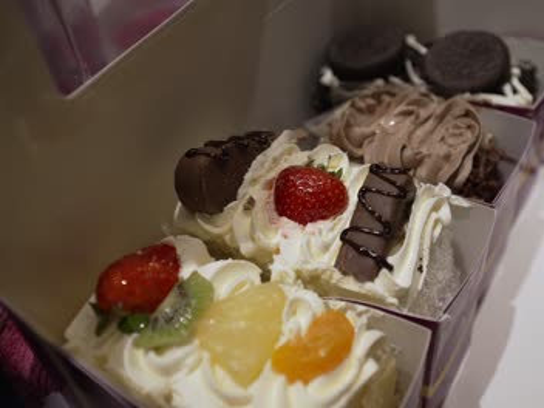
> Camera-to-glazed strawberry near (138, 280) range (cm)? A rough figure will do. Digits only.
38
> Camera-to-kiwi slice near (176, 314) range (cm)? A rough figure will do. Digits only.
38
> Camera-to-chocolate mousse swirl near (411, 132) range (cm)? A rough figure will do. Digits only.
47
> Camera-to-pixel (193, 73) range (cm)? A rough figure will do. Digits only.
43
> Camera-to-pixel (8, 113) range (cm)? A rough figure will do. Digits only.
35
> Camera-to-pixel (504, 278) range (cm)? A rough figure will do. Digits only.
50
> What's the camera's distance to pixel (217, 238) (cm)? A rough figure will do. Digits only.
43
